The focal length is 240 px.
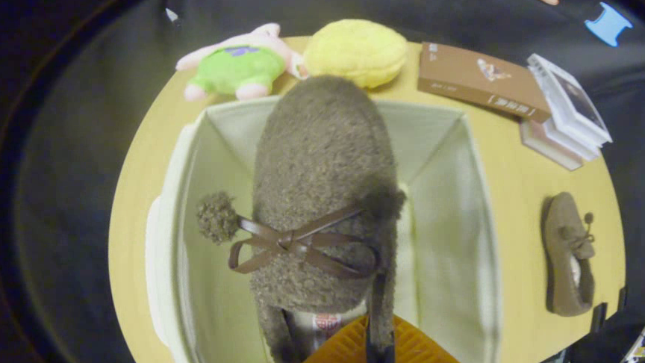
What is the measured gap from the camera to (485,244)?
12.3 cm

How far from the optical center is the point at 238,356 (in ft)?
0.518

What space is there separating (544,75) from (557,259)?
48.3cm

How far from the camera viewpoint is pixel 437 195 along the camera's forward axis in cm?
21.0

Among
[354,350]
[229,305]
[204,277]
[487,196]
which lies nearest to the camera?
[354,350]

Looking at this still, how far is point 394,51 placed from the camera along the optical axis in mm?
311

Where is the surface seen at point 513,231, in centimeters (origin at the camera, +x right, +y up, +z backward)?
(28.6, -7.6, -27.9)

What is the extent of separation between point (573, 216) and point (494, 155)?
180 millimetres

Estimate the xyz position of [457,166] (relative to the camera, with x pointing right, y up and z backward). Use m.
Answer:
(0.103, 0.017, -0.169)

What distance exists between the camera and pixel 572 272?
186 millimetres

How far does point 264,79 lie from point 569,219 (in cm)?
52.0

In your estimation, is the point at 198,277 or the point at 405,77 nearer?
the point at 198,277

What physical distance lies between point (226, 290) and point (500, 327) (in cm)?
21.2

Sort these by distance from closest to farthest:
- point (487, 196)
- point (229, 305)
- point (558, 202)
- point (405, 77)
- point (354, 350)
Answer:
point (354, 350), point (487, 196), point (229, 305), point (558, 202), point (405, 77)

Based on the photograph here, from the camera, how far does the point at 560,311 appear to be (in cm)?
17.9

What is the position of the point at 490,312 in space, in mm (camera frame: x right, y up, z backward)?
(98, -88, -100)

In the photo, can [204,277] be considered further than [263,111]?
No

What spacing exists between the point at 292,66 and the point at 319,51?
7.1cm

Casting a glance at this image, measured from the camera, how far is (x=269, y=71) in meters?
0.336

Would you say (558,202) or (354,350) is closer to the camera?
(354,350)

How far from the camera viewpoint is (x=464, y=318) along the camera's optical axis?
0.423 feet

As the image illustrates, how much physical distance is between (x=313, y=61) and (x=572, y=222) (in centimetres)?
48.2

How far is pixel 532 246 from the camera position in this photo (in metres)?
0.265
